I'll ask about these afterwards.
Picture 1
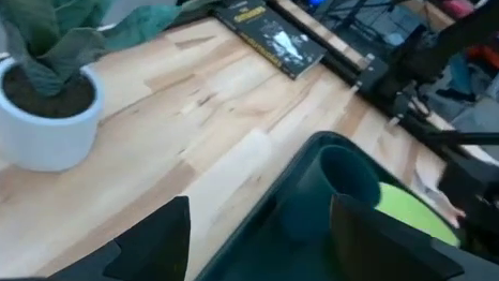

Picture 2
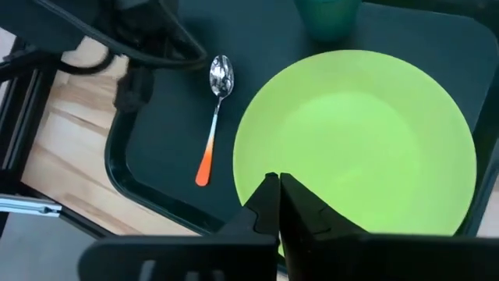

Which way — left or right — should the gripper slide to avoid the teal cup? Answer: Left.
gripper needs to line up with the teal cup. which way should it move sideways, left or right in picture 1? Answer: Right.
